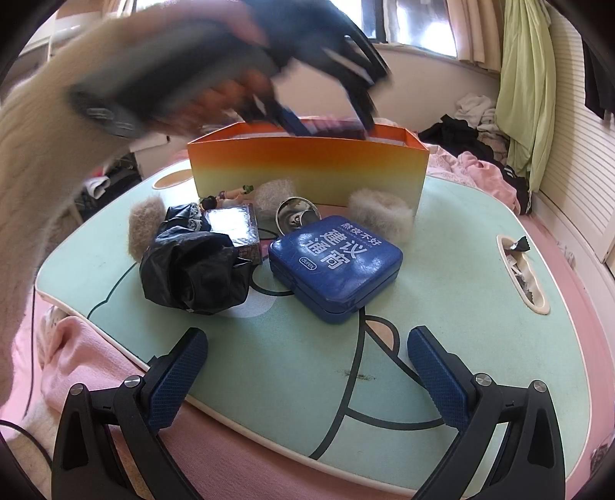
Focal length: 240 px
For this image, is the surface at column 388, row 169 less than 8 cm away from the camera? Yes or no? No.
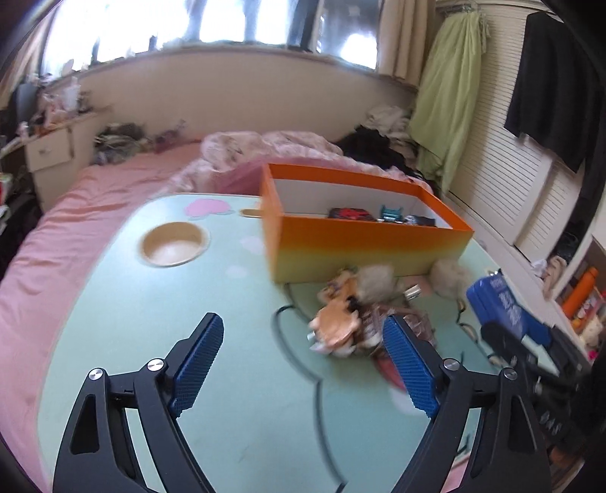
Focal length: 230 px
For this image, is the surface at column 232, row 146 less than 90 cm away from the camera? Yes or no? Yes.
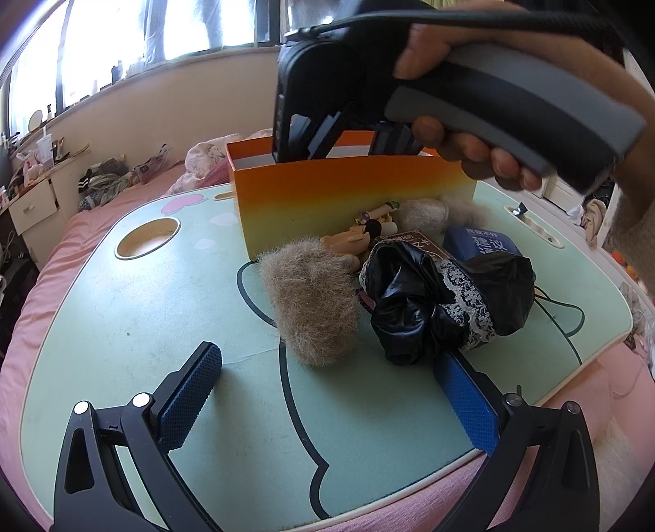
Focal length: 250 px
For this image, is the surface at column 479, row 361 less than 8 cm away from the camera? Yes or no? No.
